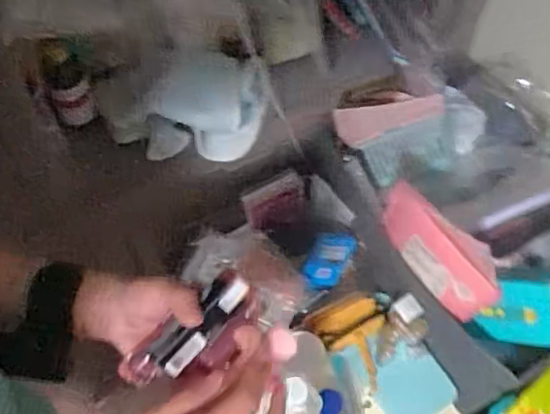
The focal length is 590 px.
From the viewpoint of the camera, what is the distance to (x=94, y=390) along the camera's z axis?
27.94 inches

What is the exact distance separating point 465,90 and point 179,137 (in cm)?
43.6

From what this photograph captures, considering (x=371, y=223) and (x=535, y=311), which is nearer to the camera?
(x=535, y=311)

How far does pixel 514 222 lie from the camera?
761mm

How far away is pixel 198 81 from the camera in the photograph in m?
0.734

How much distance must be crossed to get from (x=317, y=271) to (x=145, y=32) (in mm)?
401

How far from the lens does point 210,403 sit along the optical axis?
1.277 feet

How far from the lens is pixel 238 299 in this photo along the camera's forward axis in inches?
17.27

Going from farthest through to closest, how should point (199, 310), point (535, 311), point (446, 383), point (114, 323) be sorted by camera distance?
1. point (446, 383)
2. point (535, 311)
3. point (114, 323)
4. point (199, 310)

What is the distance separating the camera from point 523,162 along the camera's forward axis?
85.6 cm

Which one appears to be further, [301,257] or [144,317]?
[301,257]

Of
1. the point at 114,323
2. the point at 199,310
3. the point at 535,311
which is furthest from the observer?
the point at 535,311

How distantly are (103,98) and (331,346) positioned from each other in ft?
1.450

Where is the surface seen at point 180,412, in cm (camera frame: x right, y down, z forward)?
(-6.1, 13.4, 38.5)

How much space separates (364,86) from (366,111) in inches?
1.80

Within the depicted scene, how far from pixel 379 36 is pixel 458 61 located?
0.122m

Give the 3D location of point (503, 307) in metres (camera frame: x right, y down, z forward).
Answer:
(0.289, 0.127, 0.740)

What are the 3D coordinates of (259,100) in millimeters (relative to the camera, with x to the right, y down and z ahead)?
(-21, -142, 801)

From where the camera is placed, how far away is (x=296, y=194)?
0.872 meters

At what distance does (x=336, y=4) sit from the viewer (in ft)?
2.698

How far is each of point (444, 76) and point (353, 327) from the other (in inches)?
15.54

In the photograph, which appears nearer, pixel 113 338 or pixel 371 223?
pixel 113 338

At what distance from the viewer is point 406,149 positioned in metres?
0.909
